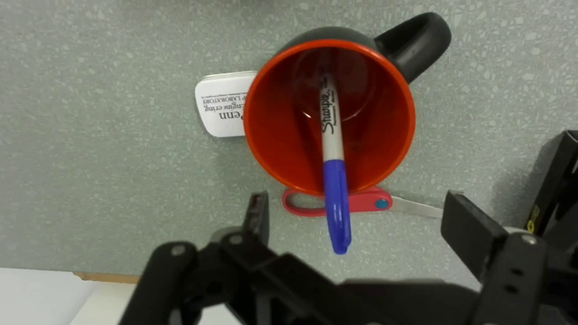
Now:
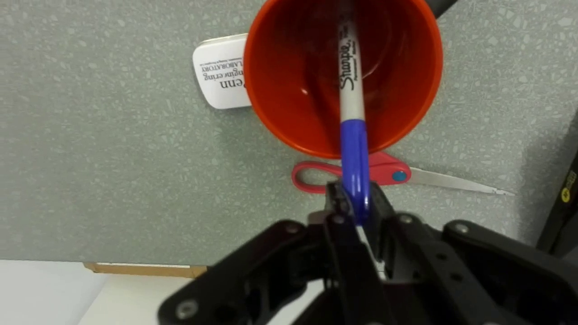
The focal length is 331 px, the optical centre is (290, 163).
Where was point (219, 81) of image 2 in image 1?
[218, 112]
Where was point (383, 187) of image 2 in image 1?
[366, 212]
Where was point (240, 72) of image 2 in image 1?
[238, 106]
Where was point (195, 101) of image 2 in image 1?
[194, 128]
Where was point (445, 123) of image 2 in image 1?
[424, 158]
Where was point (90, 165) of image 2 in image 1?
[91, 181]
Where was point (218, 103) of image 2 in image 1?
[216, 132]
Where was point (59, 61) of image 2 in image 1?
[68, 86]
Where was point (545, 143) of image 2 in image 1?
[513, 179]
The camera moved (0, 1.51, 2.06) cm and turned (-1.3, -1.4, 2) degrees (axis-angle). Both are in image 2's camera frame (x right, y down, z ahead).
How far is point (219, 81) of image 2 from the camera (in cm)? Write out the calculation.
In image 1: (218, 112)
Lens distortion: small
Without the rotation = (218, 112) rotated by (1.3, 1.4, -2) degrees = (224, 107)
Disparity in y = 107 − 81 = 26 px
Pixels from centre = 107 − 163 = -56 px
Depth = (focal length × move down − pixels from centre × move ahead) / disparity = (331 × 1.51 − (-56) × 2.06) / 26 = (499.81 − (-115.36)) / 26 = 615.17 / 26 = 23.7 cm
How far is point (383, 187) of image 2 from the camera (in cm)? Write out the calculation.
In image 1: (366, 212)
Lens distortion: small
Without the rotation = (366, 212) rotated by (1.3, 1.4, -2) degrees = (376, 202)
Disparity in y = 202 − 187 = 15 px
Pixels from centre = 202 − 163 = 39 px
Depth = (focal length × move down − pixels from centre × move ahead) / disparity = (331 × 1.51 − 39 × 2.06) / 15 = (499.81 − 80.34) / 15 = 419.47 / 15 = 28.0 cm
